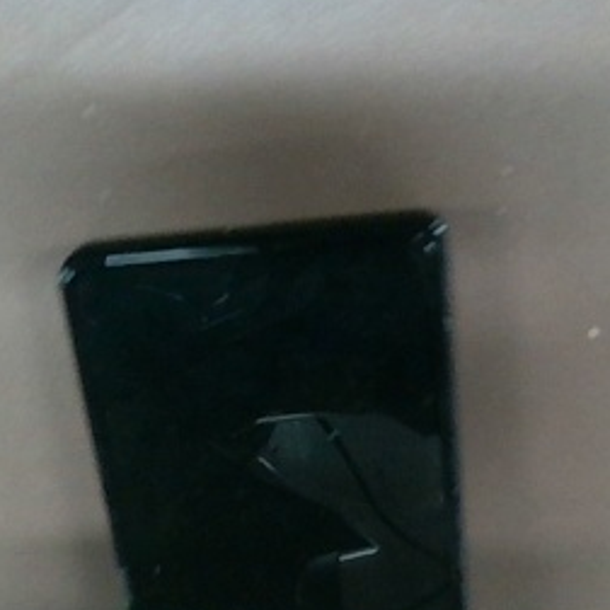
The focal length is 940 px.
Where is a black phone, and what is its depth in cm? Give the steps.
Position in the image: (269, 378)
Opposite edges: (125, 570), (460, 544)
Size in pixels = √((460 − 125)² + (570 − 544)²) = 336 px
True size ≈ 6.9 cm
Depth = focal length × true size / size in pixels = 940 × 6.9 / 336 = 19.3 cm
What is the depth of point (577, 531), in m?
0.204
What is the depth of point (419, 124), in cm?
17.2
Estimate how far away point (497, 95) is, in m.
0.170
